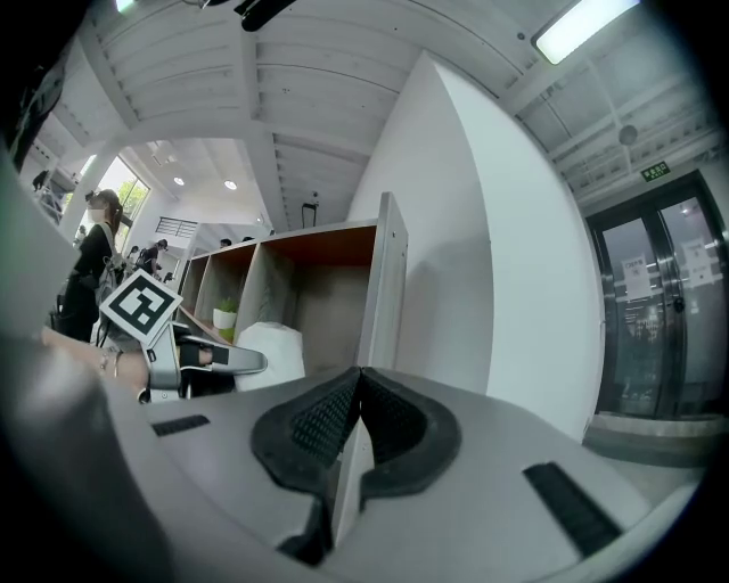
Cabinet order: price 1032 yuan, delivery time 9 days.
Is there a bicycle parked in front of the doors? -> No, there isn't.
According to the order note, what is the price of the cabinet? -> The cabinet's price is 1032 yuan.
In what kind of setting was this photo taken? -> It was taken indoors, in a bright room with white walls and a white beamed ceiling.
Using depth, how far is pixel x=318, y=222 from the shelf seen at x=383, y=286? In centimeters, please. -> 329.1
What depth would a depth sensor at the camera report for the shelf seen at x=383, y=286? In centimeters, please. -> 19.0
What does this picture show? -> A wide-angle view from a gripper shows its closed dark jaws in front of a shelving unit, with another hand-held gripper bearing a black-and-white marker, people on the left and glass doors on the right.
